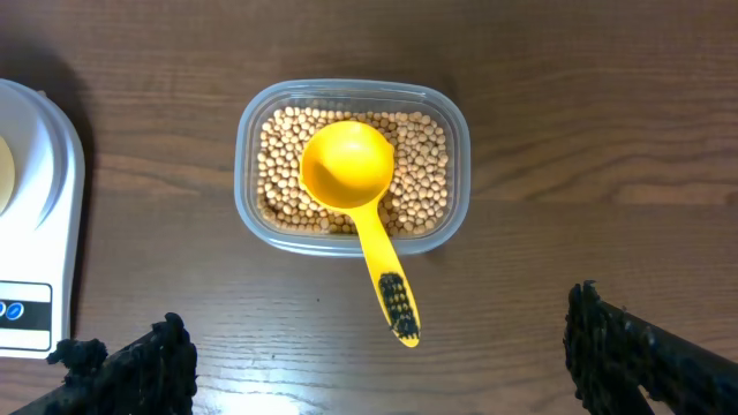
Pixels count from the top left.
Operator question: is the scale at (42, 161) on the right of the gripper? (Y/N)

N.

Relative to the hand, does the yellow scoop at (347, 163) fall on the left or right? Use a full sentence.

The yellow scoop at (347, 163) lies to the gripper's left.

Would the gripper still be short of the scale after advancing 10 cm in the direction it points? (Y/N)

Y.

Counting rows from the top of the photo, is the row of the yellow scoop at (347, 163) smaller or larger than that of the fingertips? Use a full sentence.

The row number is smaller for the yellow scoop at (347, 163).

